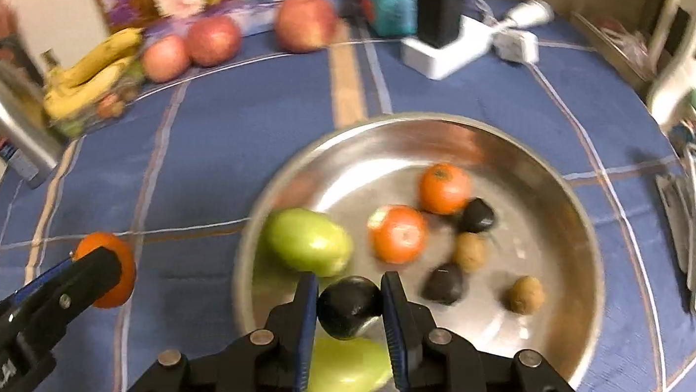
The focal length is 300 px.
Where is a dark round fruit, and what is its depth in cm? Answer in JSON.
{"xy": [348, 305], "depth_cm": 10.4}
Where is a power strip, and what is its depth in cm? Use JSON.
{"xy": [438, 58], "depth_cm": 26.5}
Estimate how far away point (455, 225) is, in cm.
20.2
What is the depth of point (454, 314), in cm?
17.2
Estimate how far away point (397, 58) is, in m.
0.304
